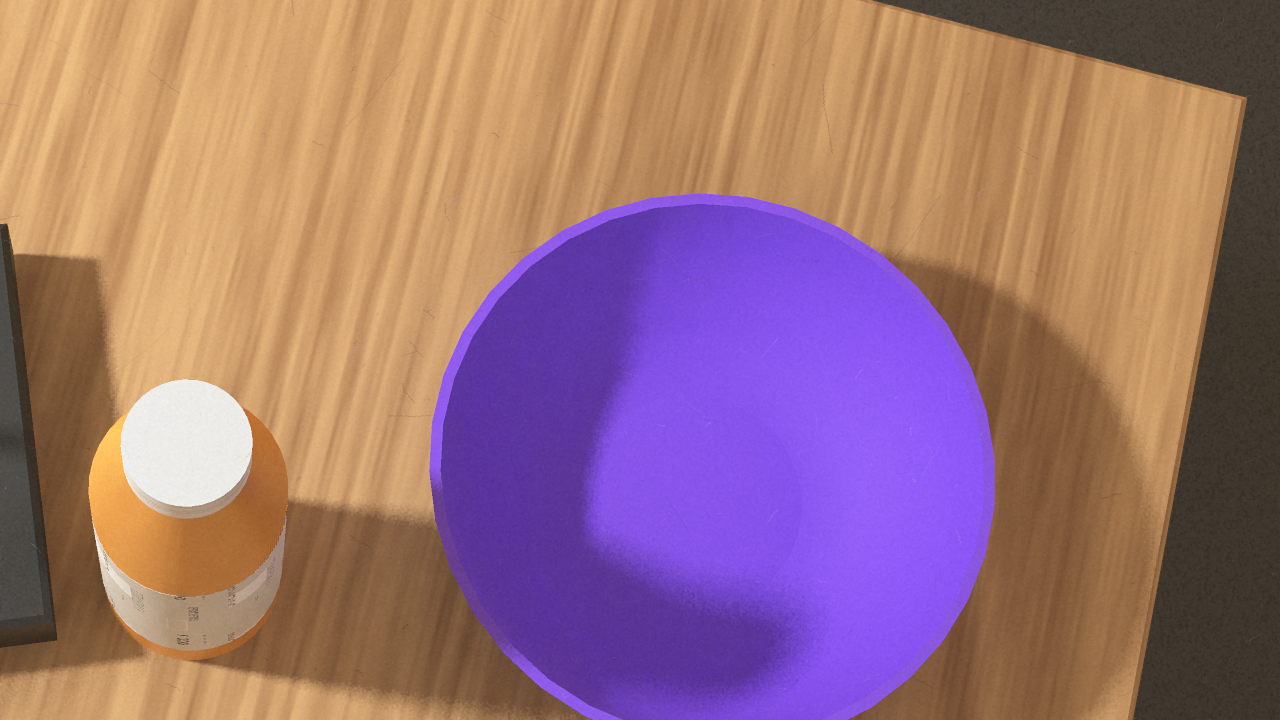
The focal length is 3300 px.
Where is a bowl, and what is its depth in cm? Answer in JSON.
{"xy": [712, 466], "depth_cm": 92.1}
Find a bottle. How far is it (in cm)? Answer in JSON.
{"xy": [189, 520], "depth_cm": 77.0}
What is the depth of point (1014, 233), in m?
0.954
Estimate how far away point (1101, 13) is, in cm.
197.8
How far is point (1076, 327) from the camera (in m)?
0.949
